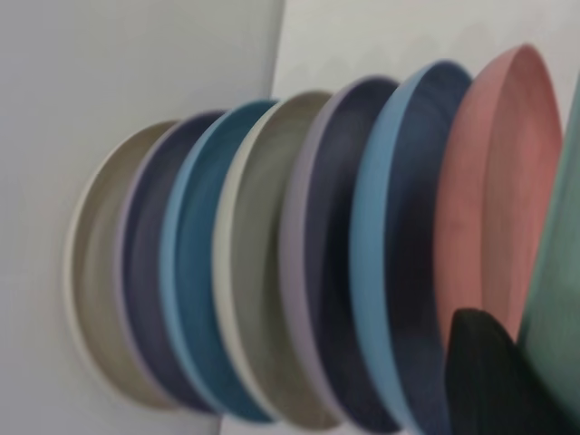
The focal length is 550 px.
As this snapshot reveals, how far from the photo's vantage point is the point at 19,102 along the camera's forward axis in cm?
34.0

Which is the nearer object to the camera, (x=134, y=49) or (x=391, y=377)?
(x=391, y=377)

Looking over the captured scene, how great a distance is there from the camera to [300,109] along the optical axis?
0.305 m

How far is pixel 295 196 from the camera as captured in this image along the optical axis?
0.821 feet

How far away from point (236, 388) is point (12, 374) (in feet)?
0.506

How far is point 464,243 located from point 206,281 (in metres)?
0.138

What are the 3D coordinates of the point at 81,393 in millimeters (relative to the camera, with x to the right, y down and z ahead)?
(-154, 122, 401)

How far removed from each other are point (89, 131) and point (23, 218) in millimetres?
72

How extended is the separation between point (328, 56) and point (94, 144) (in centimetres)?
21.7

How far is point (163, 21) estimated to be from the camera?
0.413 m

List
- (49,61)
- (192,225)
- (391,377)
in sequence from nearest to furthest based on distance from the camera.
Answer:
1. (391,377)
2. (192,225)
3. (49,61)

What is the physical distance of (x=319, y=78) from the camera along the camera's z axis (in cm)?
48.9

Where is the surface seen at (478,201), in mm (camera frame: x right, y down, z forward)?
(68, -8, 207)

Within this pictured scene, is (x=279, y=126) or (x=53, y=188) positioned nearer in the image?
(x=279, y=126)

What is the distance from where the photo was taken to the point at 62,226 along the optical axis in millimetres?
368

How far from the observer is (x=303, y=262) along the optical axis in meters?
0.241

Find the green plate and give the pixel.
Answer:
(558, 299)

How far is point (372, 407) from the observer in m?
0.284
